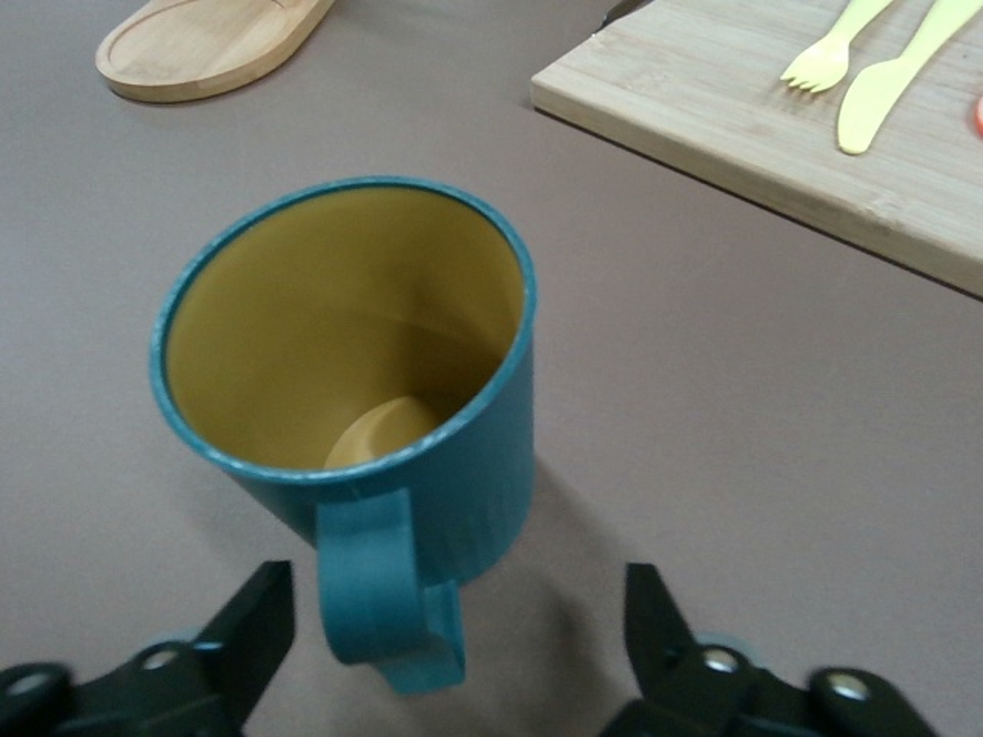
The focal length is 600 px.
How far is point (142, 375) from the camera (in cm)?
24.6
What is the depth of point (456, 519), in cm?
13.3
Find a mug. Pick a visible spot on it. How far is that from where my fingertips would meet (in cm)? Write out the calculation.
Where the fingertips would meet: pixel (459, 600), depth ≈ 16.4 cm
Mug: pixel (343, 344), depth ≈ 18.7 cm
Ahead = object depth - fingertip depth = 18.7 - 16.4 = 2.3 cm
Right of the fingertips ≈ -3.8 cm
Down from the fingertips ≈ -7.2 cm
Straight-line distance = √(ahead² + right² + down²) = √(2.3² + (-3.8)² + (-7.2)²) = 8.5 cm
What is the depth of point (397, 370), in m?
0.209
